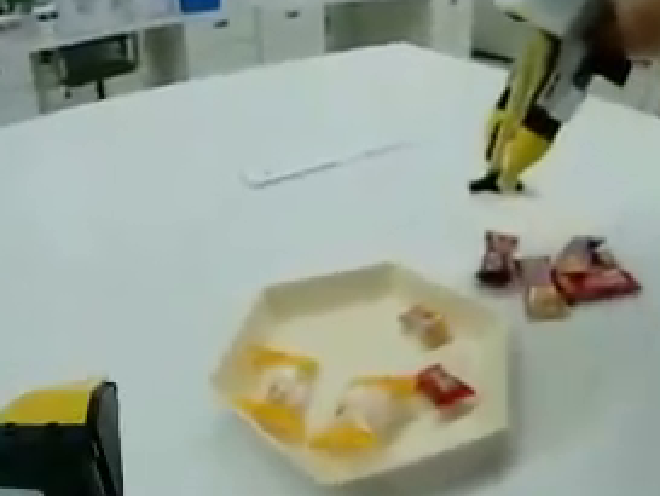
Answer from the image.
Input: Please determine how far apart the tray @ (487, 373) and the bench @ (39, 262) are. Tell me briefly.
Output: The bench @ (39, 262) lies at a distance from the tray @ (487, 373) of about 0.489 metres.
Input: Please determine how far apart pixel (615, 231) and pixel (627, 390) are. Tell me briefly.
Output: Pixel (627, 390) lies at a distance from pixel (615, 231) of about 0.252 metres.
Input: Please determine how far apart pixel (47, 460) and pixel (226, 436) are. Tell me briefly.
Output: Pixel (226, 436) lies at a distance from pixel (47, 460) of about 0.280 metres.
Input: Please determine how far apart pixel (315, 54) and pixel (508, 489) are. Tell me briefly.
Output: Pixel (508, 489) lies at a distance from pixel (315, 54) of about 2.739 metres.
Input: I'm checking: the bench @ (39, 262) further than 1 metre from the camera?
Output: No
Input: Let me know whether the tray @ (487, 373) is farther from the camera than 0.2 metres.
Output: Yes
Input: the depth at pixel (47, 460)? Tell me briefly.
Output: Pixel (47, 460) is at a depth of 0.080 metres.
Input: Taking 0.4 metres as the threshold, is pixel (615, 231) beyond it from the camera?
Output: Yes
